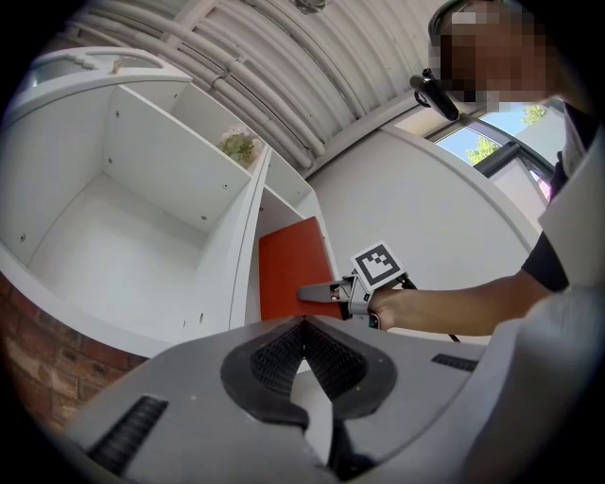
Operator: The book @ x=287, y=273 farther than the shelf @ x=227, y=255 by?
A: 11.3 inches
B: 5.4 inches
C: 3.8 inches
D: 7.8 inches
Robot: B
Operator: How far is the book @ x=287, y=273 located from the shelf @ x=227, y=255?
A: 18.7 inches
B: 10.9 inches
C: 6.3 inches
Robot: C
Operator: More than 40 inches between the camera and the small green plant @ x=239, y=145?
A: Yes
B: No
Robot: B
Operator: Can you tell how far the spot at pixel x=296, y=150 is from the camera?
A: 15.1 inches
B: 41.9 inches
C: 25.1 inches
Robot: B
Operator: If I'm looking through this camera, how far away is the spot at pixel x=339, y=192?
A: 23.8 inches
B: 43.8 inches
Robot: B
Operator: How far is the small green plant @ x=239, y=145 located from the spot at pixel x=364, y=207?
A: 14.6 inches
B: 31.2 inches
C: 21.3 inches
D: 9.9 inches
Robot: B
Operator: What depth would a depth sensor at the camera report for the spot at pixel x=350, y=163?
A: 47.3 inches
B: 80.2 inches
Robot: A
